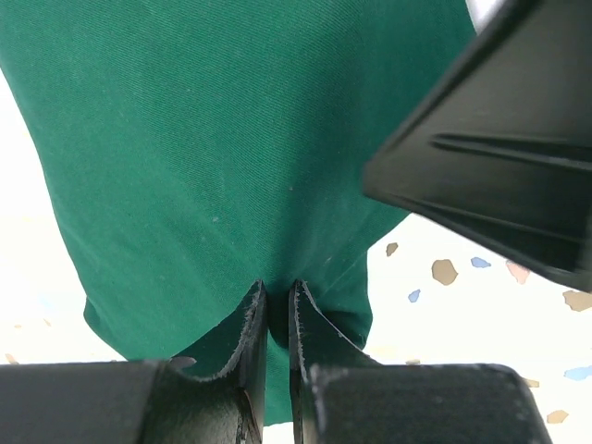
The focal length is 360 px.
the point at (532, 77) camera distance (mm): 78
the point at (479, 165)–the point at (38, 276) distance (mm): 329
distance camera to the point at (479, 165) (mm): 94
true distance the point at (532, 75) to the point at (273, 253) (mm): 92
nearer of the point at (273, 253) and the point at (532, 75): point at (532, 75)
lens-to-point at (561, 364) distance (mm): 228
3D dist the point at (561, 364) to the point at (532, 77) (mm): 224
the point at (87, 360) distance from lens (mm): 323
